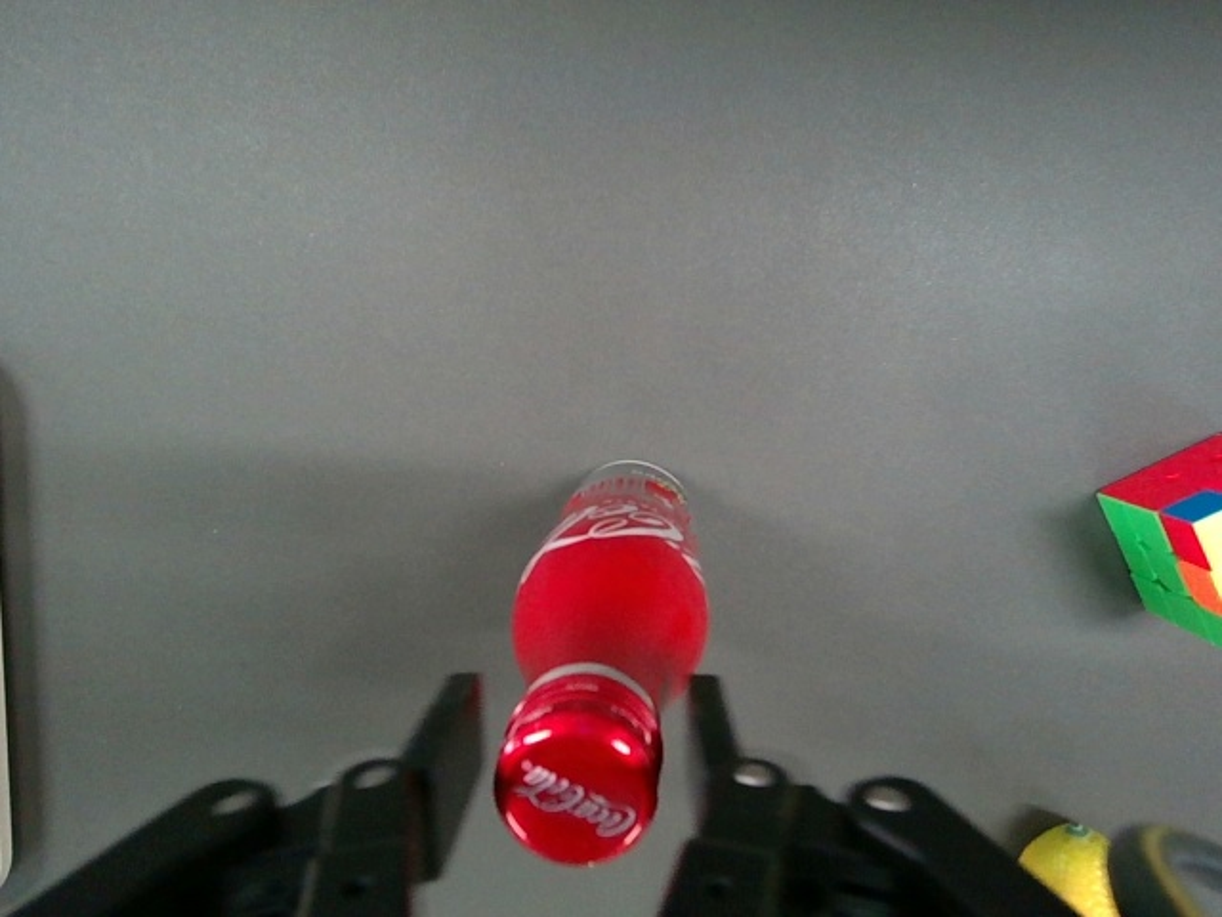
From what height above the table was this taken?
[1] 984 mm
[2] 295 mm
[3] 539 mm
2
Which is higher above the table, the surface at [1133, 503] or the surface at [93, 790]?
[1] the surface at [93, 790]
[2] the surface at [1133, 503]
2
